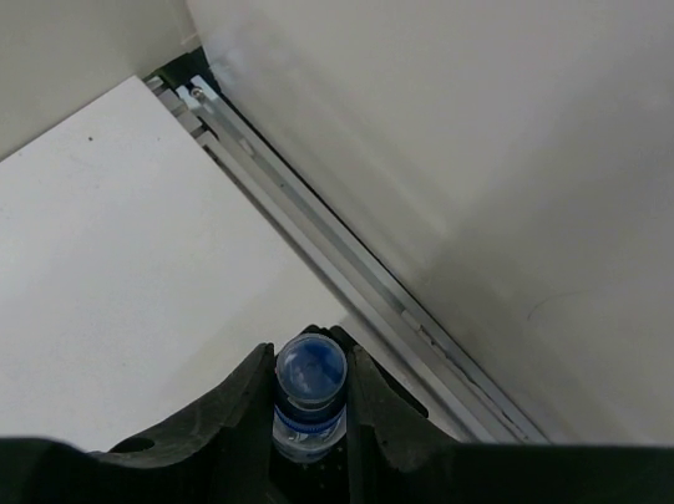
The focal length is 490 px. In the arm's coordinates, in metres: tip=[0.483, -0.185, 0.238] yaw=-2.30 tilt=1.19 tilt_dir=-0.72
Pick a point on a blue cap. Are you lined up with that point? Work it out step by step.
Blue cap: pixel (312, 364)
Where the gripper would land if lowered straight down: (310, 357)
Error right in the image ≈ 0.002 m
Error up in the image ≈ -0.005 m
Image right, in the arm's axes = (cos(yaw), sin(yaw)) = (cos(-2.30), sin(-2.30)) = (-0.666, -0.746)
Image up, in the arm's axes = (-sin(yaw), cos(yaw)) = (0.746, -0.666)
Move = error right × image right + error up × image up = 0.002 × (-0.666, -0.746) + (-0.005) × (0.746, -0.666) = (-0.005, 0.002) m
Target = tip + move = (0.483, -0.185) + (-0.005, 0.002) = (0.478, -0.183) m
Length of the move = √((-0.005)² + 0.002²) = 0.005 m
Lined up (within 0.02 m)? 0.005 < 0.02, so yes
